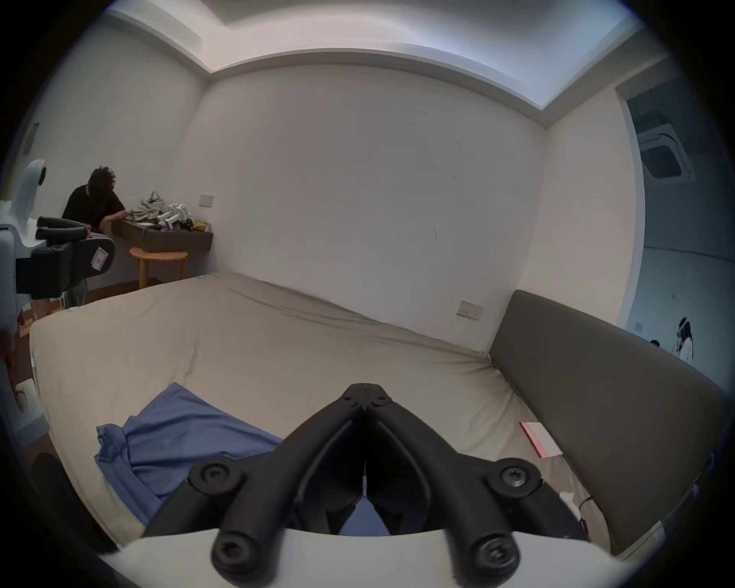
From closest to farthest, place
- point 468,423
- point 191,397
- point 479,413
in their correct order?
point 191,397 → point 468,423 → point 479,413

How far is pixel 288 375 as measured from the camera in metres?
0.643

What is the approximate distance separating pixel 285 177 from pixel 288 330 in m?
1.070

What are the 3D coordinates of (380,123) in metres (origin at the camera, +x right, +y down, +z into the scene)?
(0.086, -1.160, 1.173)

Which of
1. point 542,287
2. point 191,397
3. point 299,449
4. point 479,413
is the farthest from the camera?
point 542,287

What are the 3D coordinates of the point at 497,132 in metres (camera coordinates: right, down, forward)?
(0.936, -1.163, 1.086)

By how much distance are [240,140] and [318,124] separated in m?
0.688

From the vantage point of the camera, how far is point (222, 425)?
0.360m

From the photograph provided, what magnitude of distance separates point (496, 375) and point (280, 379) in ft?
3.740

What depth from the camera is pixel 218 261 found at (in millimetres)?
1484

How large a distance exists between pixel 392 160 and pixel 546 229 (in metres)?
1.108

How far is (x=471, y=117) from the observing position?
1.088 meters

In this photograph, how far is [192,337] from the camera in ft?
1.987

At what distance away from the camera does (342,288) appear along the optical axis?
1.413 m

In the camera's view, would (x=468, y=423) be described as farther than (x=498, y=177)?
No

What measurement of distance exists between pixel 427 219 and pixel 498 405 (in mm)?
1106

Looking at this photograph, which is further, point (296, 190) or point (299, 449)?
point (296, 190)

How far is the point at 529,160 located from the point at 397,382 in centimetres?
172.2

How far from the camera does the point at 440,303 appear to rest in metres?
1.365

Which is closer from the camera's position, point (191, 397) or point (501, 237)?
point (191, 397)

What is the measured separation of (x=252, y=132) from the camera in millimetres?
1250

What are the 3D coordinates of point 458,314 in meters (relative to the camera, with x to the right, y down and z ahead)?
(0.603, 0.137, 1.365)

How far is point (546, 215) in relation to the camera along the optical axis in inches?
41.75
